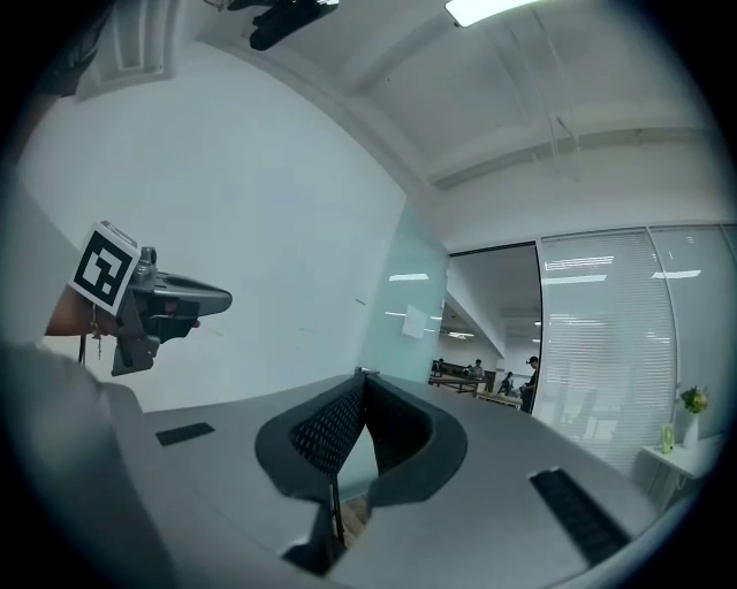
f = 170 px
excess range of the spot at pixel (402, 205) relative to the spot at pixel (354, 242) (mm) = 361
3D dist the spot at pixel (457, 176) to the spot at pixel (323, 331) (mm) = 2572
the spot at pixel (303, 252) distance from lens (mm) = 858
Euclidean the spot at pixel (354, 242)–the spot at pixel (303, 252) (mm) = 348
